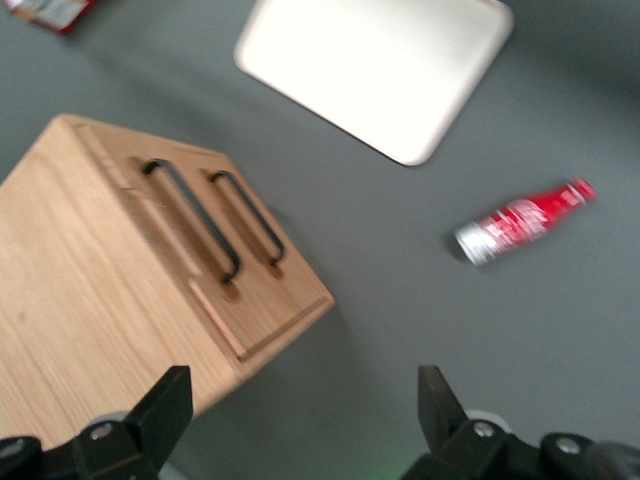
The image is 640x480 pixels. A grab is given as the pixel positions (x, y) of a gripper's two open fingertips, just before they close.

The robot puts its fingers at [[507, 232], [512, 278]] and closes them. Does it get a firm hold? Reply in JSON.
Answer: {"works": false, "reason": "finger_hits_object"}

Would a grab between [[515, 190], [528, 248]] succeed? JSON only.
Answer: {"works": true}

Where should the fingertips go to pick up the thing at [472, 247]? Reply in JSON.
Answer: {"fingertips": [[511, 197], [535, 238]]}

